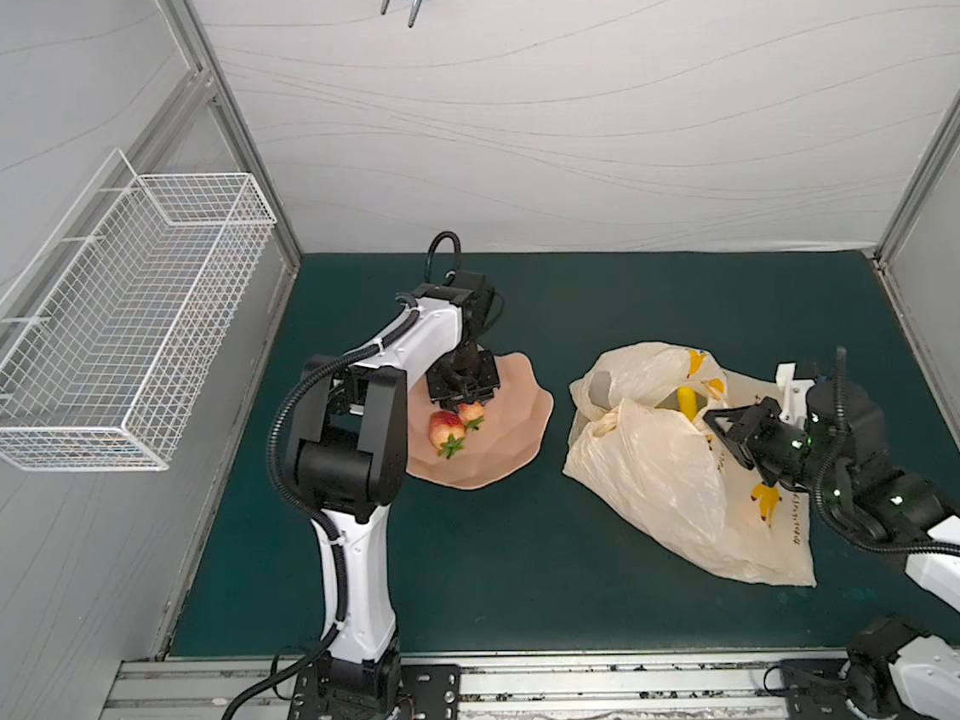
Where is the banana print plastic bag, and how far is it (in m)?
(642, 435), 0.764 m
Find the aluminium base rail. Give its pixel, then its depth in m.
(718, 700), 0.766 m
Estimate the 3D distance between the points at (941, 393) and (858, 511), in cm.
64.3
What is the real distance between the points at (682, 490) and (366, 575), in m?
0.377
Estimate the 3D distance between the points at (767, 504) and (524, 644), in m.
0.366
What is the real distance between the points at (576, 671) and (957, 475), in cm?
64.5
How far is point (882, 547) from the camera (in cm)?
56.5
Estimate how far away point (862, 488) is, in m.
0.606
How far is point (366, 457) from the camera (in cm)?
54.7
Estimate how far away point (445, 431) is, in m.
0.939
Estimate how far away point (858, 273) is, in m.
1.269
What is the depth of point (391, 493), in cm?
57.0
